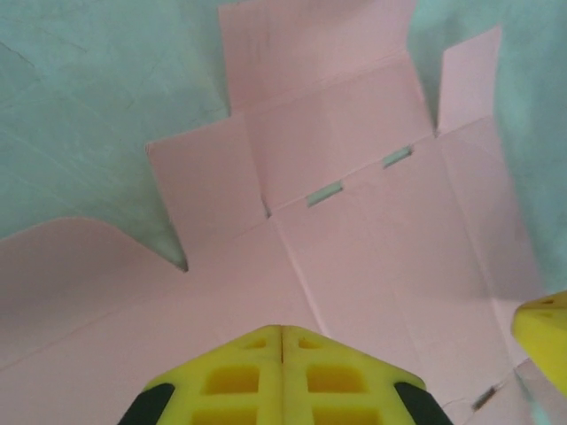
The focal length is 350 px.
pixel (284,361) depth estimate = 7.0 centimetres
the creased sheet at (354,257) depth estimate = 16.3 centimetres
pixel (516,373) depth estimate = 20.7 centimetres
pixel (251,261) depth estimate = 14.4 centimetres
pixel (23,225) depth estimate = 11.4 centimetres
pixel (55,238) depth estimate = 11.7 centimetres
